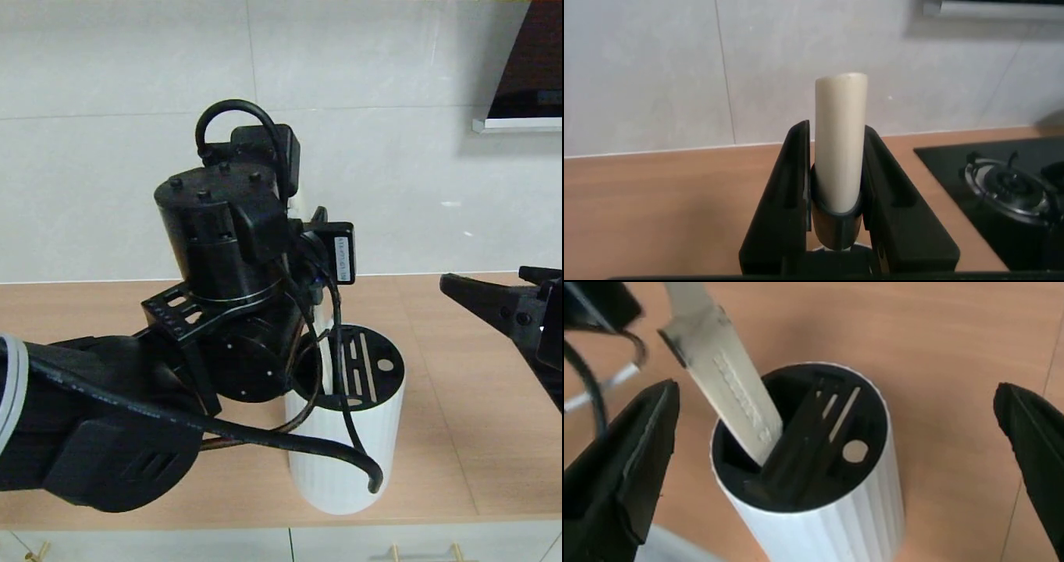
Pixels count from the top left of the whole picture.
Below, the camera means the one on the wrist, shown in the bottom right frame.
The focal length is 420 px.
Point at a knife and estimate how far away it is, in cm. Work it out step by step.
Location: (721, 373)
Opposite edges: (679, 361), (734, 329)
Apparent size = √((734 − 679)² + (361 − 329)²) = 64 px
Physical size ≈ 4.5 cm
Distance = focal length × physical size ÷ apparent size = 420 × 4.5 ÷ 64 = 29.5 cm
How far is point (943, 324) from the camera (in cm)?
67.6
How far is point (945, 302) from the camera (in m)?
0.711
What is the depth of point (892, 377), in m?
0.627
